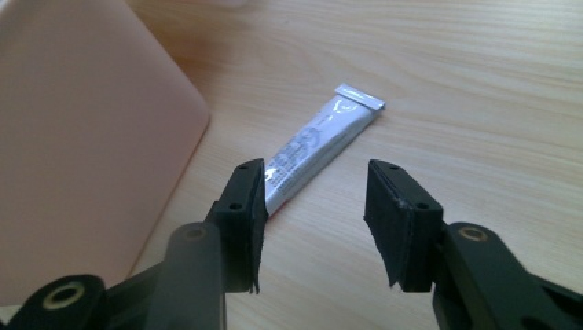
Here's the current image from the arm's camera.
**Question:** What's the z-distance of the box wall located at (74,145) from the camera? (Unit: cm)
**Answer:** 13.3cm

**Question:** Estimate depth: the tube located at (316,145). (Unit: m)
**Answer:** 0.177m

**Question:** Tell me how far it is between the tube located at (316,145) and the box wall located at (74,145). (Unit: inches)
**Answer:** 4.7in

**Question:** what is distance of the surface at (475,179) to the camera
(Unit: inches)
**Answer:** 6.6in

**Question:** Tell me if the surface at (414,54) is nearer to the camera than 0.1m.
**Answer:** No

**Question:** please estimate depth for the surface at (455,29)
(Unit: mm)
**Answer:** 204mm

